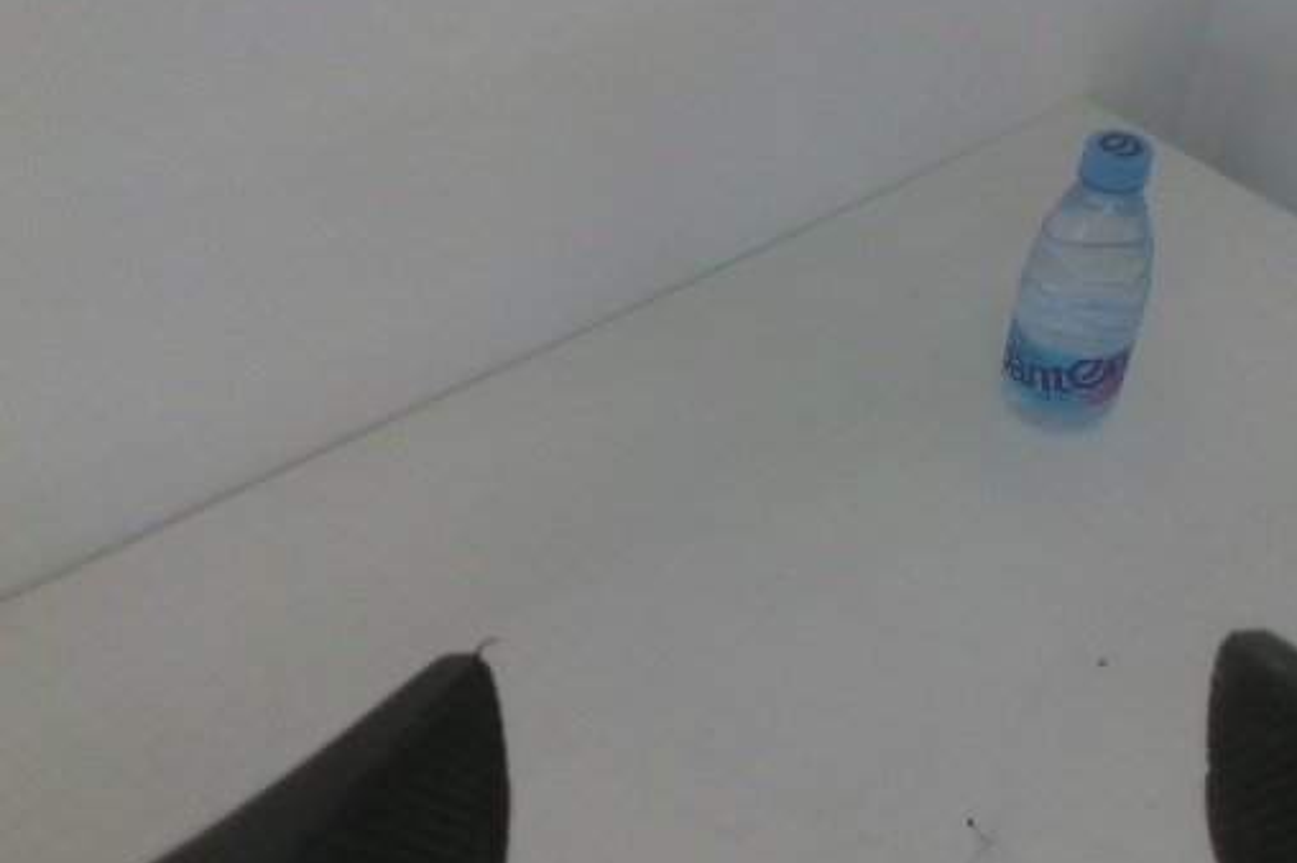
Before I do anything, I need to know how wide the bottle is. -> 5.9 centimeters
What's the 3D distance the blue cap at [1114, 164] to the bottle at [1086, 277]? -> 5.4 centimeters
